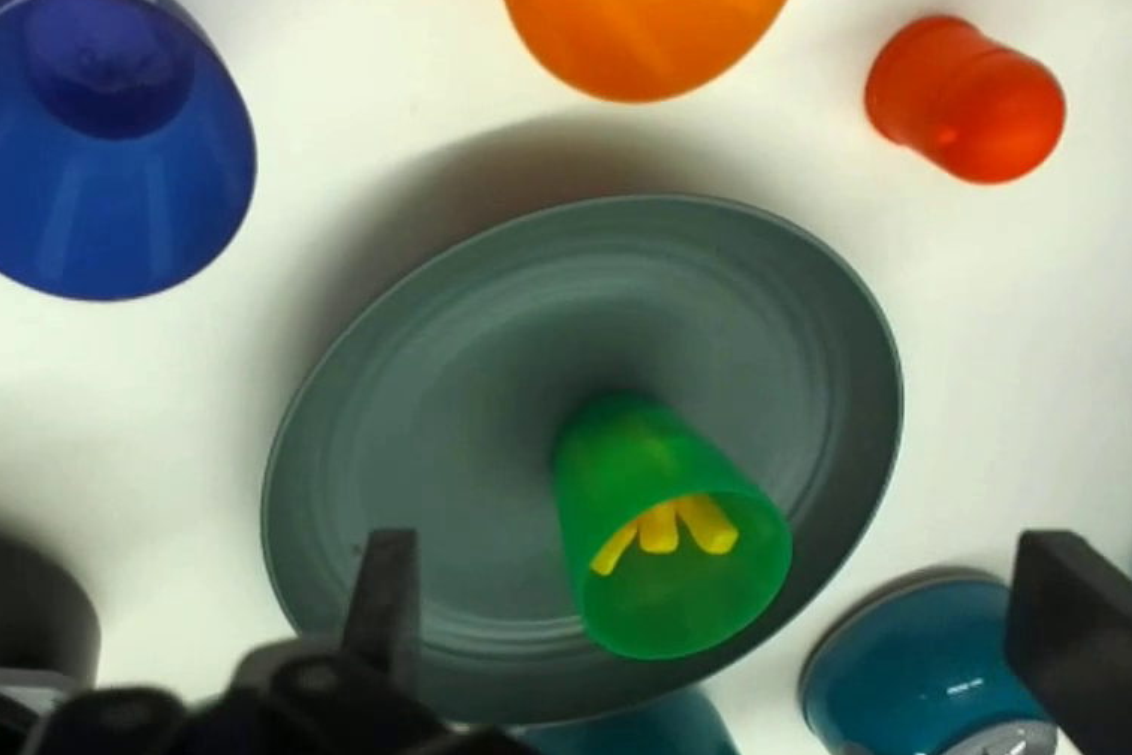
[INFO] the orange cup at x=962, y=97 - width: 4.1cm
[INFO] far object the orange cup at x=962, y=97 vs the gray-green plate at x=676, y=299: the gray-green plate
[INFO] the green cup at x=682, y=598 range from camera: 41.3cm
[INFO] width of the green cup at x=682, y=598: 9.7cm
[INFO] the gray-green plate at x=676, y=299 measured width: 24.9cm
